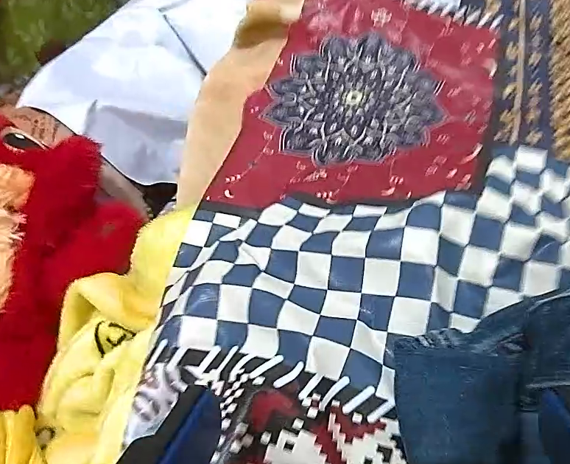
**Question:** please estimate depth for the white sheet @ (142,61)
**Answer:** 51.9 centimetres

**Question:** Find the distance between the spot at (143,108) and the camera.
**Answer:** 45.3 centimetres

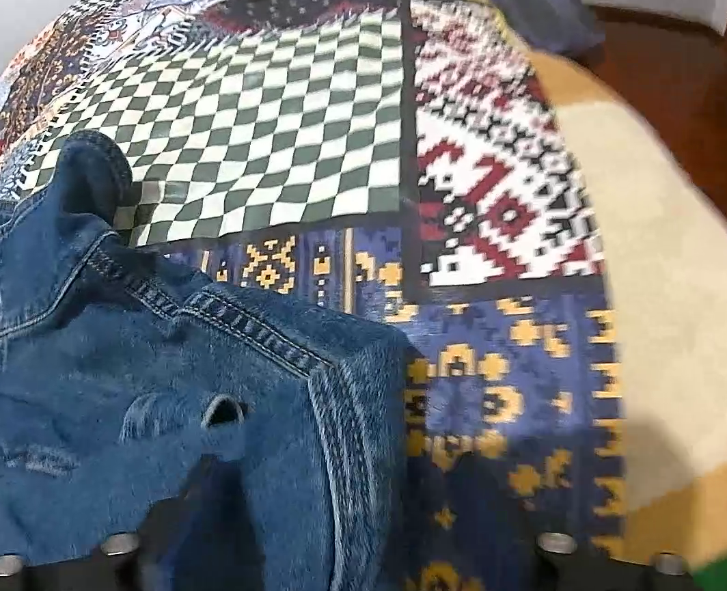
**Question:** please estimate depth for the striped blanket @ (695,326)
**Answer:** 11.4 centimetres

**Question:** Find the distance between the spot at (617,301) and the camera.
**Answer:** 12.7 centimetres

